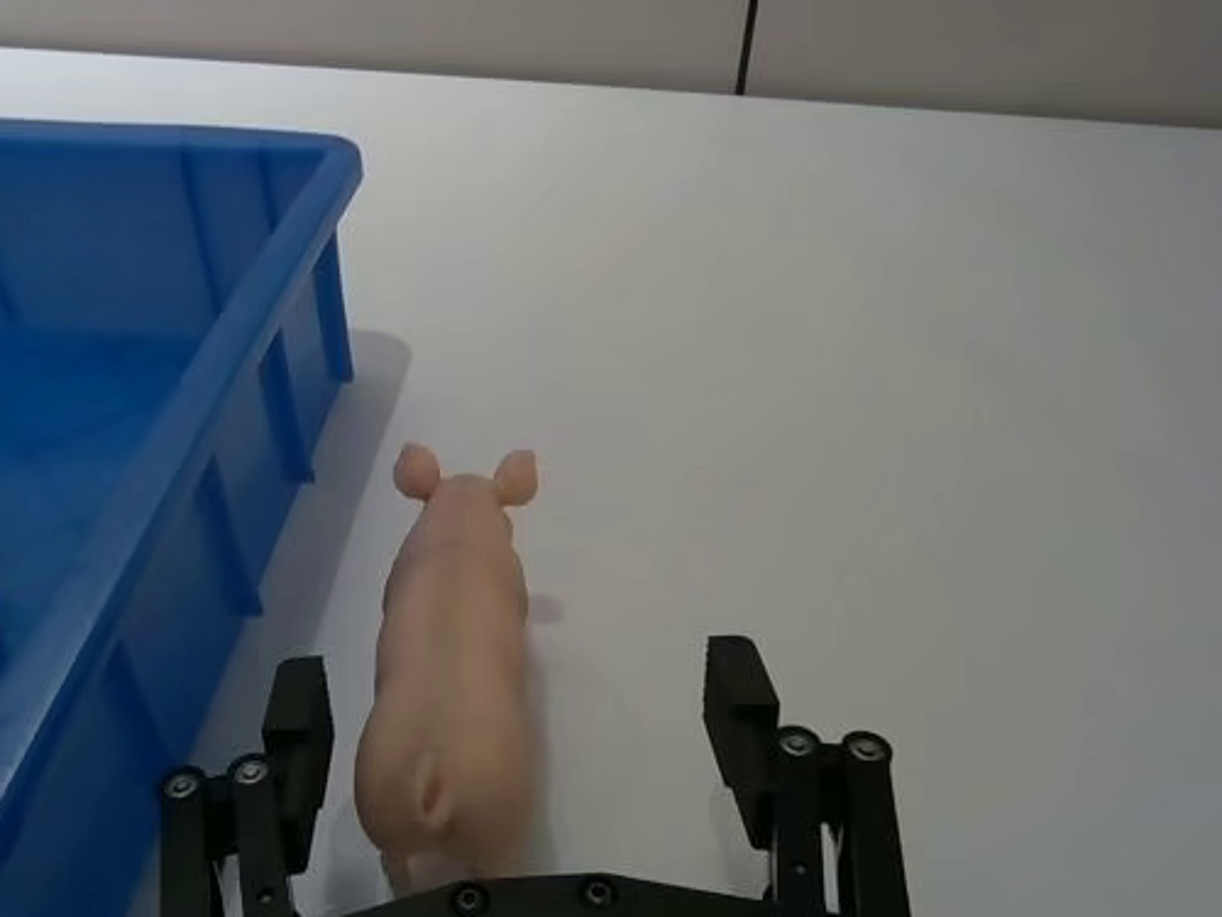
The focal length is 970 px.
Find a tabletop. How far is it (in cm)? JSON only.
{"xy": [885, 333], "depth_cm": 32.6}
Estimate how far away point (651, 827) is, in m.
0.197
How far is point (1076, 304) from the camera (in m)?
0.337
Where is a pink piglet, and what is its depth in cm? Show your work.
Position in the image: (446, 673)
Endpoints: (377, 670), (531, 670)
Size in the image = 531 - 377 = 154 px
True size ~ 2.7 cm
Distance = focal length * true size / size in the image = 970 * 2.7 / 154 = 17.0 cm
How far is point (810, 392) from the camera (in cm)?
30.3
